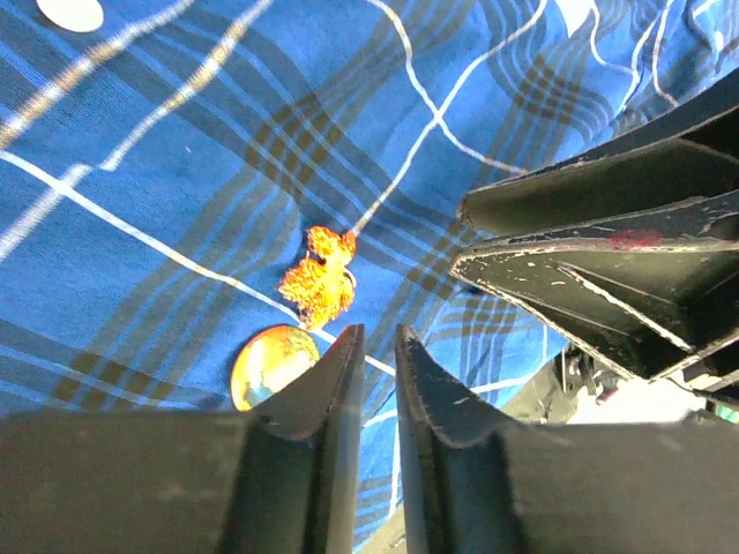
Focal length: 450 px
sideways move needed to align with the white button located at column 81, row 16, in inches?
left by 2.9 in
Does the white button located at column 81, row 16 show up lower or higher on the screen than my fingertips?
higher
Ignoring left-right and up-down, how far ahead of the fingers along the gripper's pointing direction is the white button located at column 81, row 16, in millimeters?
38 mm
